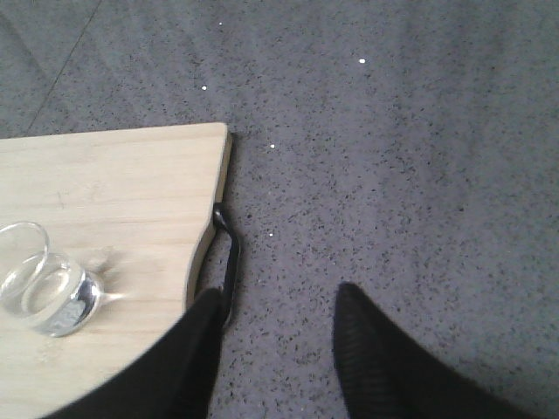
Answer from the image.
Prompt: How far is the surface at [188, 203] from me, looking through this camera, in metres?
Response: 0.311 metres

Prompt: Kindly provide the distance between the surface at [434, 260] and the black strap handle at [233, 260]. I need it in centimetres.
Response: 13.0 centimetres

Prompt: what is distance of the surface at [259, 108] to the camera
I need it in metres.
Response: 0.389 metres

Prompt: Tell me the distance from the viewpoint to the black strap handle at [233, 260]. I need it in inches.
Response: 11.2 inches

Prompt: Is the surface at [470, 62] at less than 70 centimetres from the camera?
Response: yep

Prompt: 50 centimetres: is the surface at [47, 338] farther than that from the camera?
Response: nope

